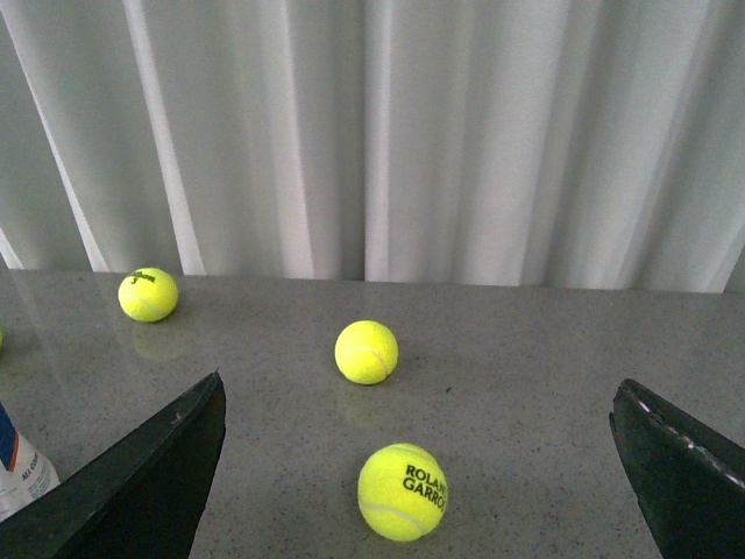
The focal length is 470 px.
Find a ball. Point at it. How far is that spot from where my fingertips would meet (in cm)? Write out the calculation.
Where the fingertips would meet: at (409, 389), depth ≈ 10.0 cm
Ball: at (402, 488), depth ≈ 32.6 cm
Forward = object depth − fingertip depth = 32.6 − 10.0 = 22.6 cm
Right of the fingertips ≈ 1.3 cm
Down from the fingertips ≈ 12.1 cm
Distance = √(forward² + right² + down²) = √(22.6² + 1.3² + 12.1²) = 25.7 cm
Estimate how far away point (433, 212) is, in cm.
65.7
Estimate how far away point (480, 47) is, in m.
0.540
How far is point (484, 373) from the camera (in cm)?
51.9
